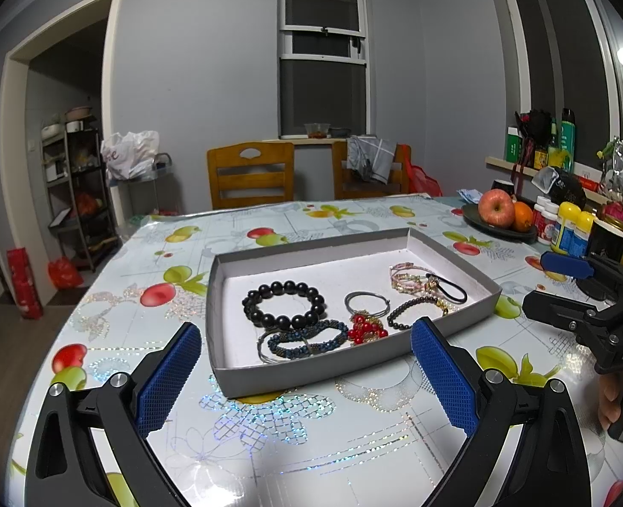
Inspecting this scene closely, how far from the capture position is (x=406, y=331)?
0.191m

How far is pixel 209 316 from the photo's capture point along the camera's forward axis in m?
0.219

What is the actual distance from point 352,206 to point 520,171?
0.788m

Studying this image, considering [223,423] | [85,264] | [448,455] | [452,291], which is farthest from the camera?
[85,264]

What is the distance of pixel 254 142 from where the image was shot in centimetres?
113.3

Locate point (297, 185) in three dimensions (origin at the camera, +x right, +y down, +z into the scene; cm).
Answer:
(-7.5, -36.2, 137.2)

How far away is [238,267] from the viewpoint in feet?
1.089

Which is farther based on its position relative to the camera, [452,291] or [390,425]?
[452,291]

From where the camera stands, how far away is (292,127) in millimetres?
1313

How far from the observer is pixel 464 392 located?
6.4 centimetres

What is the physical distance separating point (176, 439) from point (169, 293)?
20.5 cm

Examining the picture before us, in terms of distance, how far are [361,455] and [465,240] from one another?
1.435 feet

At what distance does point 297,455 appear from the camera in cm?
13.4

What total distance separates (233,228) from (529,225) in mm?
641

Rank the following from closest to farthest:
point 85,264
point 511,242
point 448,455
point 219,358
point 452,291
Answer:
point 448,455 < point 219,358 < point 452,291 < point 511,242 < point 85,264

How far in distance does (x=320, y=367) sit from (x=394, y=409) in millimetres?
66

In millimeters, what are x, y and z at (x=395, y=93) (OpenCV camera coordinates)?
(491, -927, 1264)

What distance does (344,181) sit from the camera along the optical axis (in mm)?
1265

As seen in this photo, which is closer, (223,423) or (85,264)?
(223,423)

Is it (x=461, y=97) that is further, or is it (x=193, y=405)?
(x=461, y=97)

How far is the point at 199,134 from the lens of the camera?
3.707 ft

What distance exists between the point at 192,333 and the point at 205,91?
1.341 m

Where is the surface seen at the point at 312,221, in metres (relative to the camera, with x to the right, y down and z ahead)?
(0.003, -0.066, 0.534)
